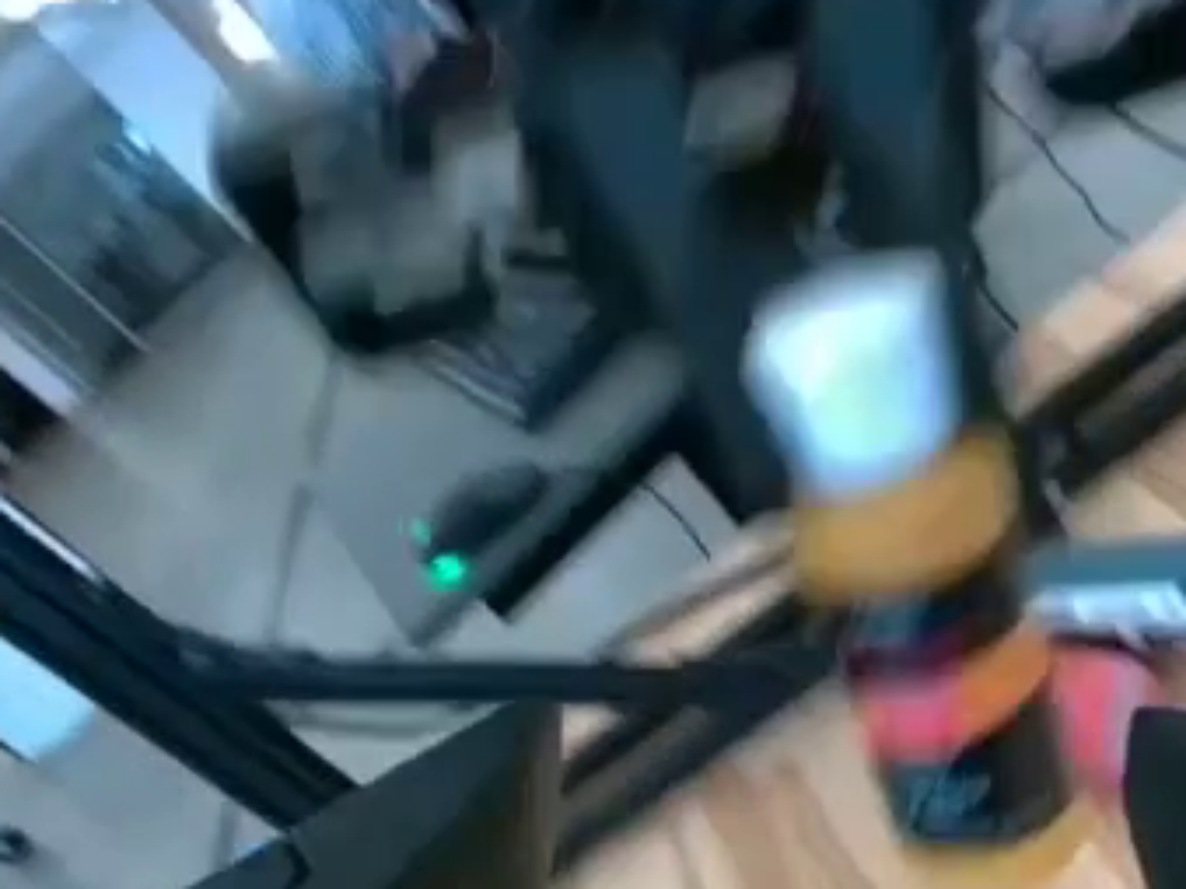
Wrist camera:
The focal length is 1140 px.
What is the distance between the bottle near (904, 474) and the white cap near (851, 351), measured point to point? 2 cm
Is the white cap near (851, 351) small enough across to fit a 4 cm opening? Yes or no? Yes
Depth reading at the bottle near (904, 474)? 16 cm
